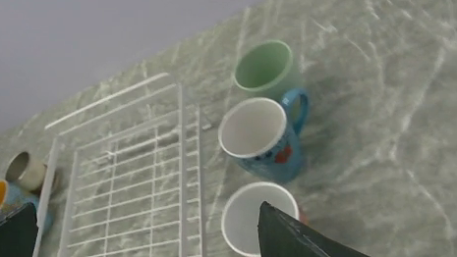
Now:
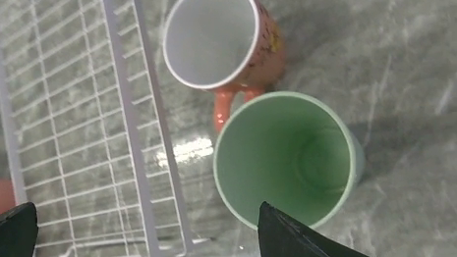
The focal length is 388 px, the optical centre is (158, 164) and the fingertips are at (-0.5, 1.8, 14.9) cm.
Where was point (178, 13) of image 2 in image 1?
[238, 197]
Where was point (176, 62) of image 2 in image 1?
[228, 230]
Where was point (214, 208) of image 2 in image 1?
out of view
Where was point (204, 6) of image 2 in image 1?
[258, 198]
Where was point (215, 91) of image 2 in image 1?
out of view
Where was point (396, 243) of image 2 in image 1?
out of view
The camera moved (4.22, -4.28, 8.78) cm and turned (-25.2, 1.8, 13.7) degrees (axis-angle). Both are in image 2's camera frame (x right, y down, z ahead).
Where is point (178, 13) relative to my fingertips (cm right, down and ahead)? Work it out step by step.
Same point in image 1: (238, 197)
Lens distortion: small
Without the rotation = (238, 197) rotated by (25.2, -1.8, -13.7) degrees = (215, 2)
Parallax in x = 215 − 178 = 37 px
Pixels from centre = 215 − 158 = 57 px
Depth = (focal length × move right − pixels from centre × move ahead) / parallax = (388 × 4.22 − 57 × 8.78) / 37 = (1637.36 − 500.46) / 37 = 1136.9 / 37 = 30.7 cm
Right of the camera = (x − centre x) × depth / focal length = (178 − 158) × 30.7 / 388 = 1.6 cm
Down from the camera = (y − centre y) × depth / focal length = (13 − 164) × 30.7 / 388 = -11.9 cm
Offset = (right, down, depth) − fingertips = (1.6, -11.9, 30.7) − (-0.5, 1.8, 14.9) = (2.1, -13.7, 15.8) cm
Would the fingertips close on that exact spot? no
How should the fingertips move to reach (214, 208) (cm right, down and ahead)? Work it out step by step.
Same point in image 1: out of view, so can't triangulate
Depth by eye ≈ 40.4 cm
Right of the camera = (x − centre x) × depth / focal length = (214 − 158) × 40.4 / 388 = 5.8 cm
Down from the camera = (y − centre y) × depth / focal length = (208 − 164) × 40.4 / 388 = 4.6 cm
Offset = (right, down, depth) − fingertips = (5.8, 4.6, 40.4) − (-0.5, 1.8, 14.9) = (6.3, 2.8, 25.5) cm
Would the fingertips close on that exact spot? no
